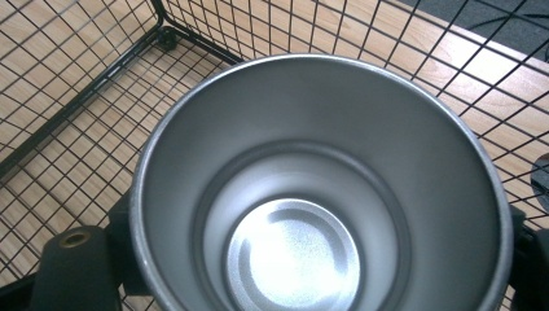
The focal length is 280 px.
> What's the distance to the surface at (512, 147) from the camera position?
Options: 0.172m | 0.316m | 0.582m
0.172m
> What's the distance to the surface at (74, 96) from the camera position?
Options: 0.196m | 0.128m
0.196m
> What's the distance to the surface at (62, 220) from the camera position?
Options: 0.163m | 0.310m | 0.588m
0.163m
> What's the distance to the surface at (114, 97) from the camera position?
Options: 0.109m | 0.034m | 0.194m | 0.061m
0.194m
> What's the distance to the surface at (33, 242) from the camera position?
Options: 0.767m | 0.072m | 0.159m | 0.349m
0.159m
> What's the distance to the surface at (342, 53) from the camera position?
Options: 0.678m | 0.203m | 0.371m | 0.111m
0.203m
